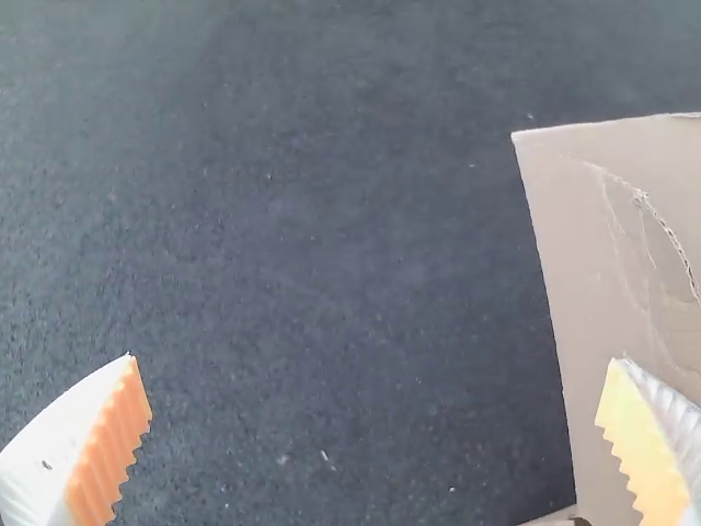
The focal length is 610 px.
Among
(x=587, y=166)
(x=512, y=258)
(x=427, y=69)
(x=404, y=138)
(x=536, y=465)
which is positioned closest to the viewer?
(x=587, y=166)

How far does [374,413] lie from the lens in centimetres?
28.1

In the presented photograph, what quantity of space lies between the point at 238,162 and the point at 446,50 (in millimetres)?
169

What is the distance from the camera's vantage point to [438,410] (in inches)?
11.15

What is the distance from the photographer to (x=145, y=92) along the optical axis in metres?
0.38

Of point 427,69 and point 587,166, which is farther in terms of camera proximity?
point 427,69

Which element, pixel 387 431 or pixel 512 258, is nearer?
pixel 387 431

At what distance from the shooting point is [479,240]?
328 millimetres

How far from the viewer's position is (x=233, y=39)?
0.40m

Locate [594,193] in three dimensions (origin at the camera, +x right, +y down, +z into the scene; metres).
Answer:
(0.068, -0.025, 0.178)

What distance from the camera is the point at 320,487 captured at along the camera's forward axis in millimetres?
264

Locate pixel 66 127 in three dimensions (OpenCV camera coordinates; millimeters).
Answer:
(-219, -103, 361)

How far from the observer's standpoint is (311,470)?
0.27 metres

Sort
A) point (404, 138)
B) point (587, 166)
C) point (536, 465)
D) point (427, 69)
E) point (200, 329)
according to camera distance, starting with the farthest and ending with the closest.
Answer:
point (427, 69) > point (404, 138) > point (200, 329) > point (536, 465) > point (587, 166)

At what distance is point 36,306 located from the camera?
0.30 metres

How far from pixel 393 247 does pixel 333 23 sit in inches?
7.69

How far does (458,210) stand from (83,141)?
0.25 metres

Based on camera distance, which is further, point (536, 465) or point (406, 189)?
point (406, 189)

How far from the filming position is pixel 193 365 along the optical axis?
11.34 inches

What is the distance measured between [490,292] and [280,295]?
0.11 meters

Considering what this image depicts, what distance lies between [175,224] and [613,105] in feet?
0.99

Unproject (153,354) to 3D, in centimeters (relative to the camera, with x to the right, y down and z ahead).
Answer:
(-11.5, 4.1, 28.9)

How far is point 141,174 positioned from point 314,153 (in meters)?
0.11
